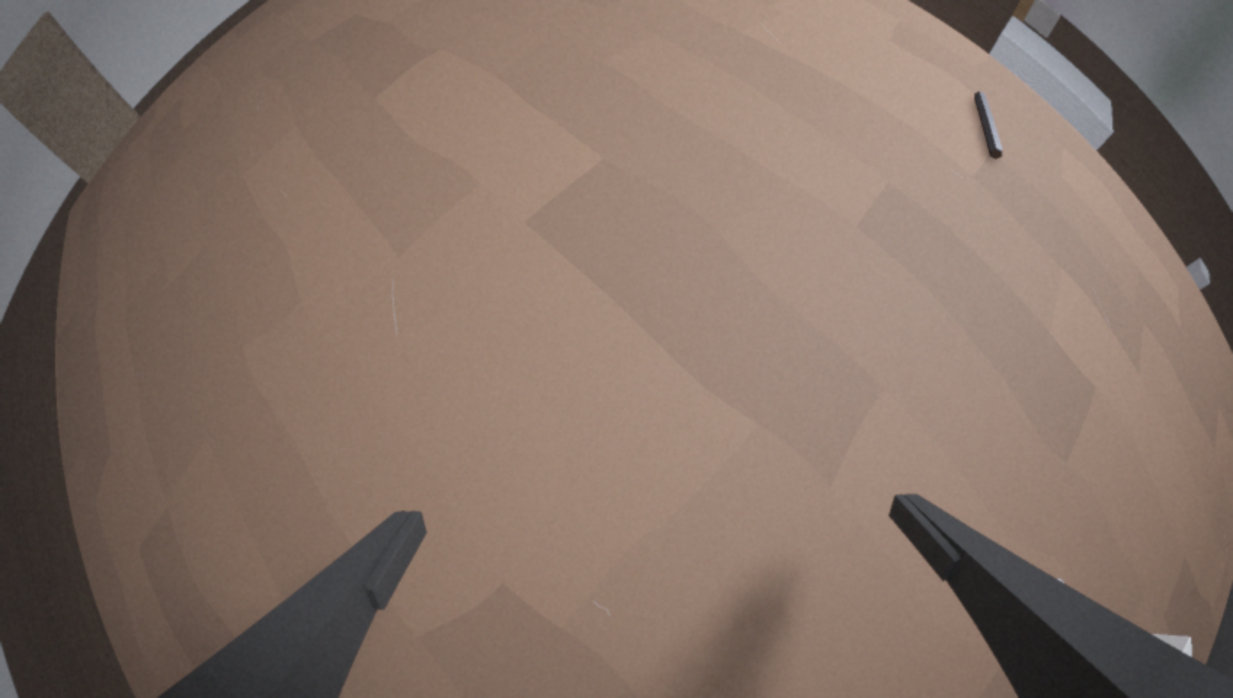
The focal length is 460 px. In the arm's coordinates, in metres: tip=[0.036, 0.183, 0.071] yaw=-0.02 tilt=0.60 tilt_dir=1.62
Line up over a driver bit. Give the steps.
Driver bit: at (987, 125)
Where the gripper would land if it went straight down: (662, 522)
Error right in the image: about 0.172 m
Error up in the image: about 0.155 m
Image right, in the arm's axes = (cos(yaw), sin(yaw)) = (cos(-0.02), sin(-0.02)) = (1.000, -0.020)
Image up, in the arm's axes = (-sin(yaw), cos(yaw)) = (0.020, 1.000)
Move = error right * image right + error up * image up = 0.172 * (1.000, -0.020) + 0.155 * (0.020, 1.000) = (0.175, 0.152) m
Target = tip + move = (0.036, 0.183) + (0.175, 0.152) = (0.211, 0.335) m
Distance to move = sqrt(0.175^2 + 0.152^2) = 0.232 m
Lined up to begin with (within 0.02 m)? 0.232 >= 0.02, so no
